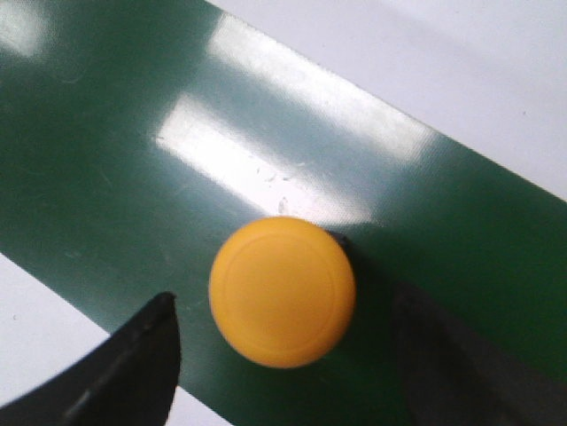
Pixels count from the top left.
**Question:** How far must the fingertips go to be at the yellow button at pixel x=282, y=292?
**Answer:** Approx. 1.3 cm

